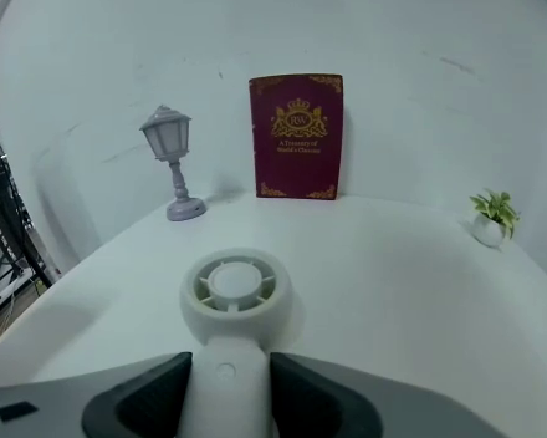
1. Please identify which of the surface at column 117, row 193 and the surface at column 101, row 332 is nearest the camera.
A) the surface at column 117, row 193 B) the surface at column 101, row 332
B
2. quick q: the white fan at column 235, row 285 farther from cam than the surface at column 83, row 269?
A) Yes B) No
B
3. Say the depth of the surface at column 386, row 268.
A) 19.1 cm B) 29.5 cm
A
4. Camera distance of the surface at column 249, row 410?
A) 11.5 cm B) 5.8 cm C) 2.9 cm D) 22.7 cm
B
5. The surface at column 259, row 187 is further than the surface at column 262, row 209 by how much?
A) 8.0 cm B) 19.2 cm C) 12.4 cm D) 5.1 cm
D
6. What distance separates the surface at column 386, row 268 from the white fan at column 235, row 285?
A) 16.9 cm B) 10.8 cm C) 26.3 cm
A
